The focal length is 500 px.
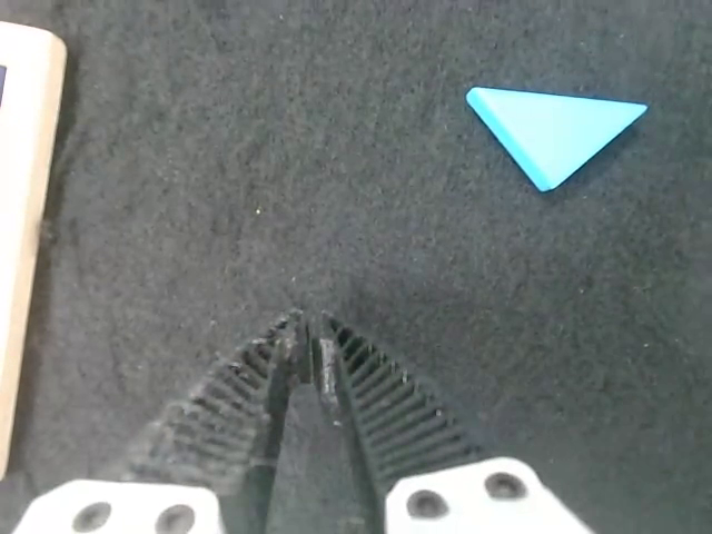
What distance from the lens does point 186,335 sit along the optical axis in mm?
142

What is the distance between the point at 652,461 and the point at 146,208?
0.161m

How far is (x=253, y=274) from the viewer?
0.464 feet

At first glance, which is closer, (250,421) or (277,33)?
(250,421)

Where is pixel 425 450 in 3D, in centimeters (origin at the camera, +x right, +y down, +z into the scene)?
(1.3, 3.3, 8.6)

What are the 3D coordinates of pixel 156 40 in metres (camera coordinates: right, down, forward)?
(-0.053, -0.060, 0.139)

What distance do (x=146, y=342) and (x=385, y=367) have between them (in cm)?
7.3

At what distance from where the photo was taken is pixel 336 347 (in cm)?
11.5

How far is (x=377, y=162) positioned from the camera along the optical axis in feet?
0.464

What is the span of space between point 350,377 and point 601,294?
8.2 centimetres

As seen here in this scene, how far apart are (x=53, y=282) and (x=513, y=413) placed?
134 mm

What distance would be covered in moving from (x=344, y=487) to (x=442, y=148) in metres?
0.100

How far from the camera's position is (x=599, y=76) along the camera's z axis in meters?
0.142

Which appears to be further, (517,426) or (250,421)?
(517,426)

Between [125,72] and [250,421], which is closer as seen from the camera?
[250,421]

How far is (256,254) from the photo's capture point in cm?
14.1

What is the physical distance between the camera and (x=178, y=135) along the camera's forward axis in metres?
0.140

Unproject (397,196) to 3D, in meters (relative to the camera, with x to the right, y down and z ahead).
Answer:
(0.013, -0.018, 0.142)

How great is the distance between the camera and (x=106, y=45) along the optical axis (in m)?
0.138

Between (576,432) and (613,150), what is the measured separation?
0.265 ft

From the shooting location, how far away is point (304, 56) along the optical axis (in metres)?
0.140
